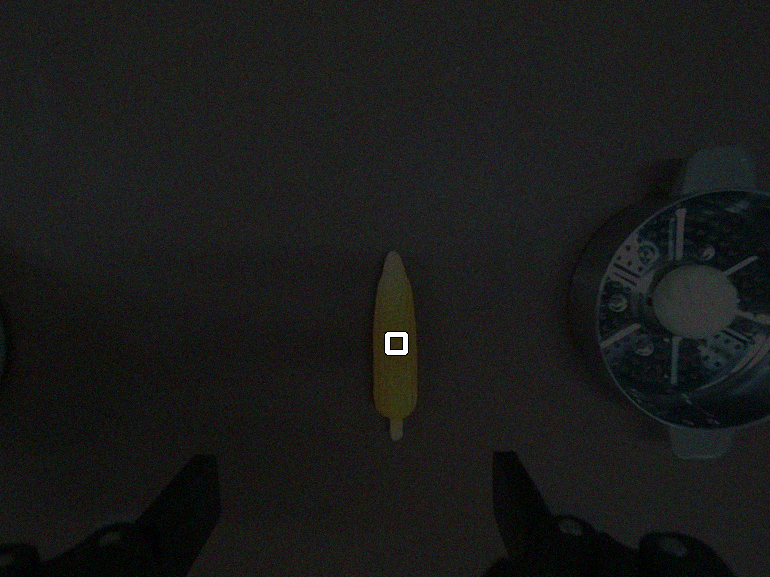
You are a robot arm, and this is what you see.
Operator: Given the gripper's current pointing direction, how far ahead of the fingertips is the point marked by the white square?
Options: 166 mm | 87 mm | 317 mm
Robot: 317 mm
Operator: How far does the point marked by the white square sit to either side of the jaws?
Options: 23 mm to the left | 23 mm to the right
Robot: 23 mm to the right
